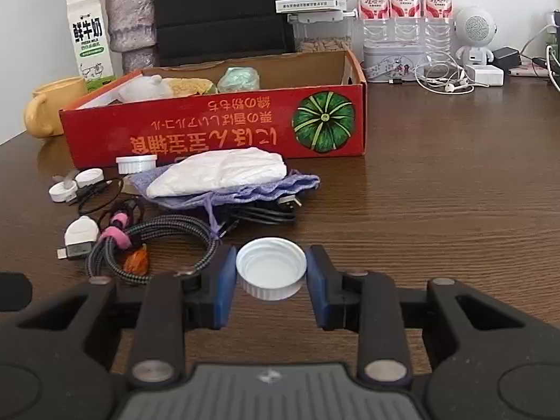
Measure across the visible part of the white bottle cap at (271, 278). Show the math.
Real span ≈ 2.1 cm
Opposite edges: (271, 237), (271, 301)
Apparent span = 301 − 237 = 64 px
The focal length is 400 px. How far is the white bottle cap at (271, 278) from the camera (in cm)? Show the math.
Distance from the camera = focal length × real span ÷ apparent span = 400 × 2.1 ÷ 64 = 13.1 cm
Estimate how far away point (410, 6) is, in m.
0.67
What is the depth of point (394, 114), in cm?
49.1
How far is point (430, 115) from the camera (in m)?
0.47
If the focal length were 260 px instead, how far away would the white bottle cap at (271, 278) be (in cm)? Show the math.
Distance from the camera = focal length × real span ÷ apparent span = 260 × 2.1 ÷ 64 = 8.5 cm
